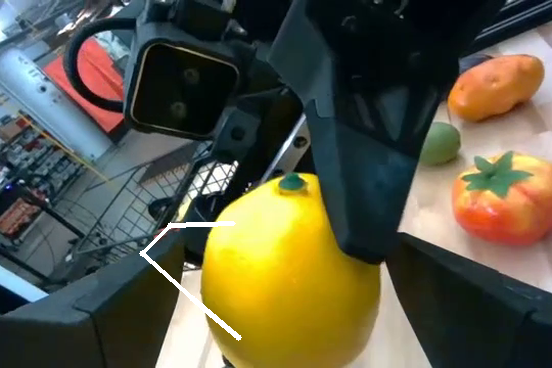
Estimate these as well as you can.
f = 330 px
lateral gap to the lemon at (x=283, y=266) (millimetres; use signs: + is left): 4
